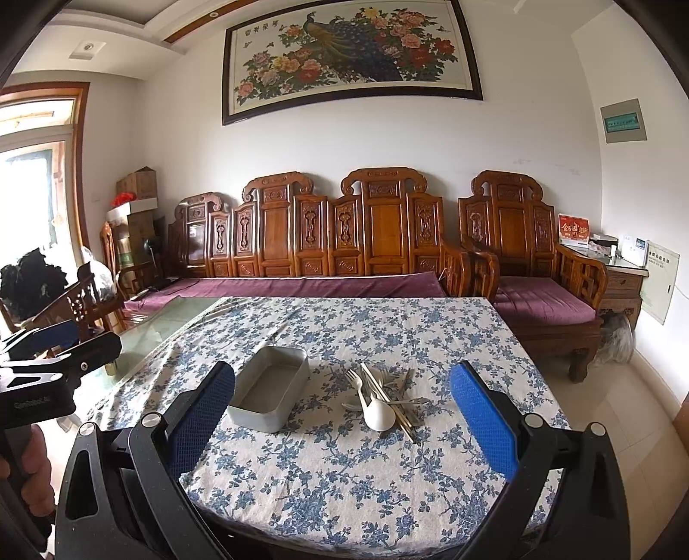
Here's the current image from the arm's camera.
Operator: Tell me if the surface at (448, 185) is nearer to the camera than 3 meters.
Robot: Yes
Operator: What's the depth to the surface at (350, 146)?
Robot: Roughly 1.50 meters
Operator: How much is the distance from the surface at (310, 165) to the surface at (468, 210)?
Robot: Roughly 1.04 meters
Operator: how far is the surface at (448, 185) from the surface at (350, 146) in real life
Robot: Roughly 0.66 meters
